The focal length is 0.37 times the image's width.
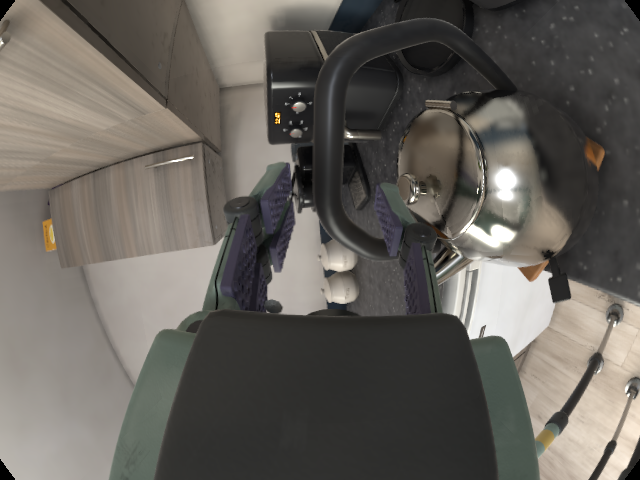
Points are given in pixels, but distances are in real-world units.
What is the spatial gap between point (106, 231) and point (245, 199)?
809 millimetres

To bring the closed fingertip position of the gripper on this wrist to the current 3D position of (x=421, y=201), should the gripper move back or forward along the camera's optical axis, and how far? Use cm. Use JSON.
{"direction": "forward", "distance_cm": 4.1}

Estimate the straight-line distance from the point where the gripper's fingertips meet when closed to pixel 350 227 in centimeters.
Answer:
3.2

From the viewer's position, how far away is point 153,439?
2.3 centimetres

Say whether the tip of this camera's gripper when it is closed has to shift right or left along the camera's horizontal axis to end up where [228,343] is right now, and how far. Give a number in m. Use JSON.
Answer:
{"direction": "left", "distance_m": 0.017}

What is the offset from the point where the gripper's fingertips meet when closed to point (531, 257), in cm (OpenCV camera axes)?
(17.4, 3.3, 1.1)

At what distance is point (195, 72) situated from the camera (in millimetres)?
459

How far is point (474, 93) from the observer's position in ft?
0.423

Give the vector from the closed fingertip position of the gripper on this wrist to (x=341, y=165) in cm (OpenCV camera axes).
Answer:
(0.5, -2.7, 0.5)

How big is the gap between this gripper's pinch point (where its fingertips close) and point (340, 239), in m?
0.035

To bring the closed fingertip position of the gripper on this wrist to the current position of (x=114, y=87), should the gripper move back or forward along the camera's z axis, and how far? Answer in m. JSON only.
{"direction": "forward", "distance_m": 0.051}

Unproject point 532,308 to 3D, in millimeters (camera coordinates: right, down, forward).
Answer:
(781, 252, 580)

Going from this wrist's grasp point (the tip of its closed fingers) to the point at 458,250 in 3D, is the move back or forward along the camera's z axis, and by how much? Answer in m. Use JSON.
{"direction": "forward", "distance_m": 0.040}

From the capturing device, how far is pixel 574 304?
577 millimetres

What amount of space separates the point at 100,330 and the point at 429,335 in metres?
1.553

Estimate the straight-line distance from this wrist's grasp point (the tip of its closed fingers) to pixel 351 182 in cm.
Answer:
70.1

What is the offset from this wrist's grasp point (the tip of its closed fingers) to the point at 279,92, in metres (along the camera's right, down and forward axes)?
(-0.088, -0.273, 0.262)

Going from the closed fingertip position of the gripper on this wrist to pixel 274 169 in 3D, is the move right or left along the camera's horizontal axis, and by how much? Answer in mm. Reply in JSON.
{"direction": "left", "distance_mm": 33}

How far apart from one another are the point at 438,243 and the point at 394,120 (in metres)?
0.430

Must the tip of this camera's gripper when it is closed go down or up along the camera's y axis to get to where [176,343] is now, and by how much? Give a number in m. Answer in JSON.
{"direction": "down", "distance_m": 0.040}
